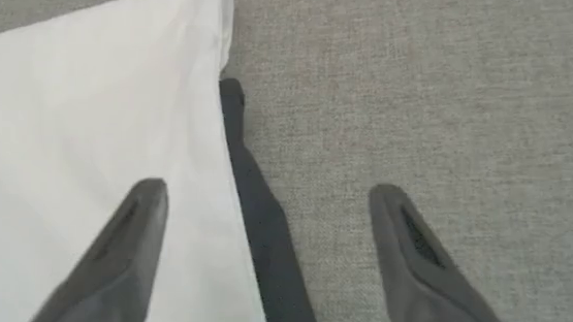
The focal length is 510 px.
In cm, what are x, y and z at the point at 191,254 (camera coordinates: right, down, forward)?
(-2.8, 2.7, 14.7)

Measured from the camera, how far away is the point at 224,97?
0.178 meters

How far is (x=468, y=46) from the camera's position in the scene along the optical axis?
0.174m

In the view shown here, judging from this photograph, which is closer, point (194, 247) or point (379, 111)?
point (194, 247)

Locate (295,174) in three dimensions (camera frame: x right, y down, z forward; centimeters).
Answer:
(0.3, 0.5, 16.4)

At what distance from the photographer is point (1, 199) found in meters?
0.171

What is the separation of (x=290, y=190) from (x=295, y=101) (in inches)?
1.29

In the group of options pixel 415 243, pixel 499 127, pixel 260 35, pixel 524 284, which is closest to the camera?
pixel 415 243

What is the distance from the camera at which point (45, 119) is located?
0.599 ft

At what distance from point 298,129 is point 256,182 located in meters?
0.023

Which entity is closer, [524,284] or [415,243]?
[415,243]

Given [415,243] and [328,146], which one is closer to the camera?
[415,243]

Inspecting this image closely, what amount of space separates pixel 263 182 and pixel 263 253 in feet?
0.077

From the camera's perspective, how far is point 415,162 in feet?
0.521

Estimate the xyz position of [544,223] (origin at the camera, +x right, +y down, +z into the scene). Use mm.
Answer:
(70, 17, 144)

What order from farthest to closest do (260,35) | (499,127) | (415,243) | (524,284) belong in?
(260,35) → (499,127) → (524,284) → (415,243)

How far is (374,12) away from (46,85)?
0.127 m

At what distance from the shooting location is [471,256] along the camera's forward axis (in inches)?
5.66

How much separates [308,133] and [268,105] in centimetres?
1.8

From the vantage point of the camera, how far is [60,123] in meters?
0.180

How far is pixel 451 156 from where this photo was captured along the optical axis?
6.20 inches

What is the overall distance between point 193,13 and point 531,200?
0.132 metres

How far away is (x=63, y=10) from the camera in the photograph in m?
0.220
